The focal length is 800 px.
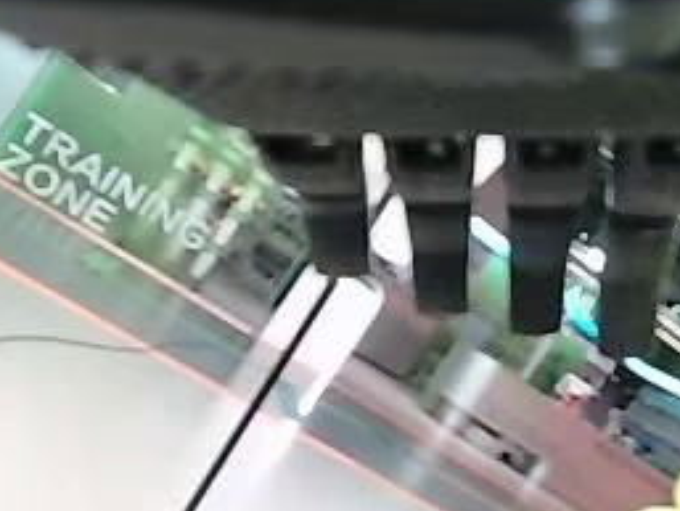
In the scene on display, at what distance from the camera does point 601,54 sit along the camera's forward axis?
54 millimetres

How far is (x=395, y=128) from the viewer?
0.078 meters

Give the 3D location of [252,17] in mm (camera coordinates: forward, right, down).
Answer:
(58, -5, -15)

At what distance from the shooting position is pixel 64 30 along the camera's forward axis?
6.3 cm

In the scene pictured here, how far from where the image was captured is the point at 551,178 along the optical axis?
10.1 cm

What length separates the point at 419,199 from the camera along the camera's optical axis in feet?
0.385

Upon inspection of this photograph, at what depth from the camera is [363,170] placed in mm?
125

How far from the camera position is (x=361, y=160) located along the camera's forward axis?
4.84 inches

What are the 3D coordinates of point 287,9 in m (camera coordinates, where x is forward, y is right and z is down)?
(0.056, -0.003, -0.015)

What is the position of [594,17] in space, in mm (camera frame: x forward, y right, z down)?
(52, 16, -15)

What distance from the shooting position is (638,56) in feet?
0.177

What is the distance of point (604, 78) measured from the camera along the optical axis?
57mm
